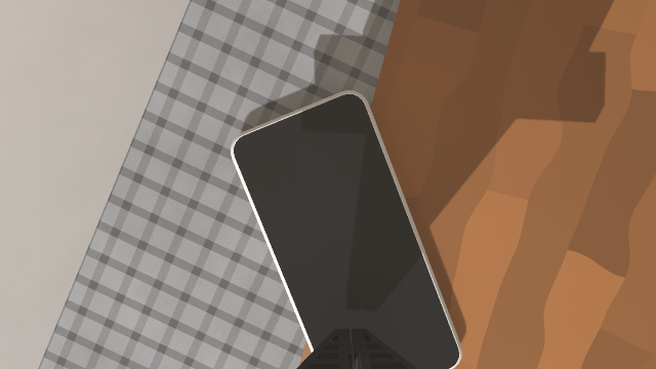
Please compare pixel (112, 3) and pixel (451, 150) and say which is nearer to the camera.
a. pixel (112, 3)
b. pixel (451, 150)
b.
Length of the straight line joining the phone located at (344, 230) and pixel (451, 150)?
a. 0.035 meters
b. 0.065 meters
b.
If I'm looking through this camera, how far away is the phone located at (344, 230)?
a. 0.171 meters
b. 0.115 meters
a.
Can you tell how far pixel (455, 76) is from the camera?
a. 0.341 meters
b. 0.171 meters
b.
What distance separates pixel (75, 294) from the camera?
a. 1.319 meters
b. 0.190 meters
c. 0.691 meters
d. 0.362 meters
b.
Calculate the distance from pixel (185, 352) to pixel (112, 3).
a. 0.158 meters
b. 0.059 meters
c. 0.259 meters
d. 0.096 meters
c.
